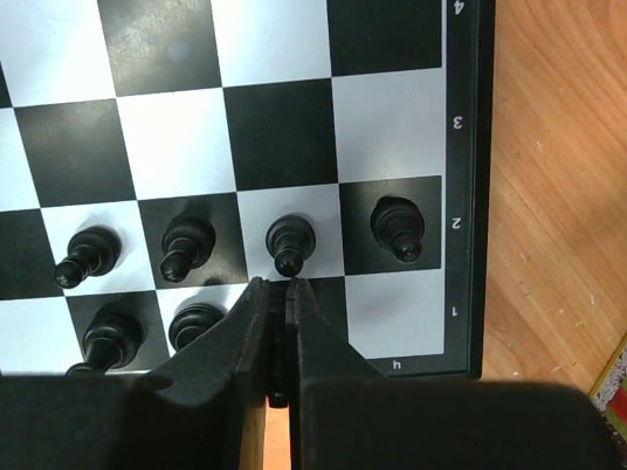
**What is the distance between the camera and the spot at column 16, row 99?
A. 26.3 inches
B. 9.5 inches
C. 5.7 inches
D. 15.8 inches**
C

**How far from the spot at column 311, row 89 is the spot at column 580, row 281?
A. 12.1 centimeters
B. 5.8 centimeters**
A

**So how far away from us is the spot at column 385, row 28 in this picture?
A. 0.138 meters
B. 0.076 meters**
A

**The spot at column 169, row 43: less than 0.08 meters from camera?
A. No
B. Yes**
A

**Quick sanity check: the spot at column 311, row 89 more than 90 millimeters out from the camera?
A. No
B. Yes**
B

